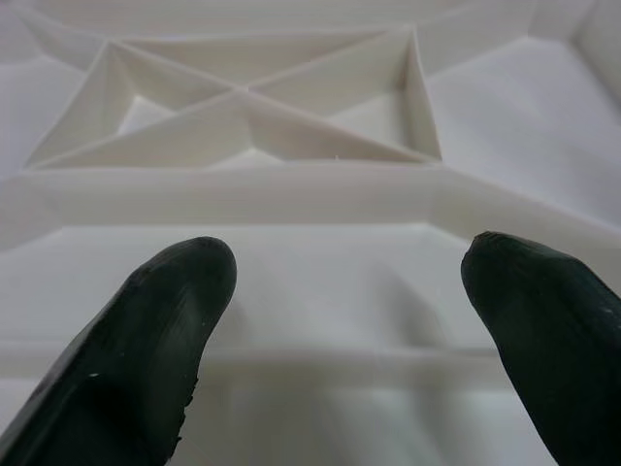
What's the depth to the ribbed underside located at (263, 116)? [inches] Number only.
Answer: 6.7
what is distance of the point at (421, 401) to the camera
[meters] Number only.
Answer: 0.115
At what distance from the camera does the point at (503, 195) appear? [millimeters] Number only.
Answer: 141
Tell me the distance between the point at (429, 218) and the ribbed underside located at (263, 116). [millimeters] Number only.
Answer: 82
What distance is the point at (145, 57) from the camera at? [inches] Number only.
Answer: 7.5
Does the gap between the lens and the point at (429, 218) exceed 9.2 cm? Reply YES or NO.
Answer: YES
